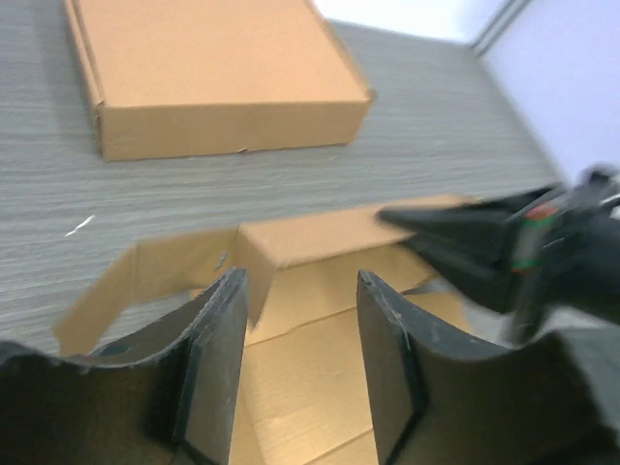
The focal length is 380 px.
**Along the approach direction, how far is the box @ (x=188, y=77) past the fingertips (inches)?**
8.7 inches

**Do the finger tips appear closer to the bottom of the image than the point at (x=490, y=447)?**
No

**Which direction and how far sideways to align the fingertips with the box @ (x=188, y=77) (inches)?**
Left: 3.8 inches

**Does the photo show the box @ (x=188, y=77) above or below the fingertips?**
Above

